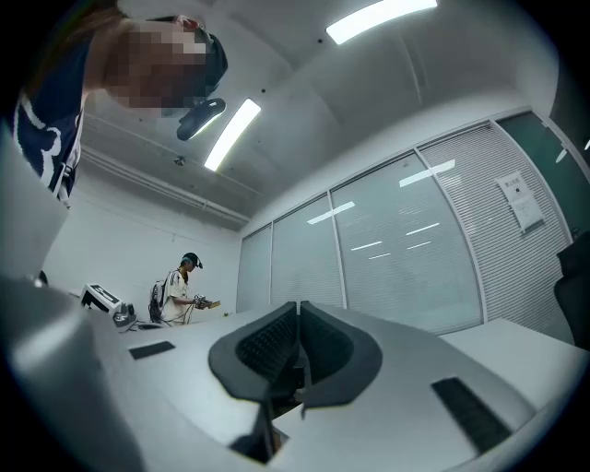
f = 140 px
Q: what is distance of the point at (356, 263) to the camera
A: 48.7 in
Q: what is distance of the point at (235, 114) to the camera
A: 46.0 in
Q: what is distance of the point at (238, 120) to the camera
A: 48.5 in
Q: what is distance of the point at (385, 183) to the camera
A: 48.3 in
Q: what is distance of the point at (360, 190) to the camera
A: 55.4 in
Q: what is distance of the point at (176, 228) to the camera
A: 88.4 in
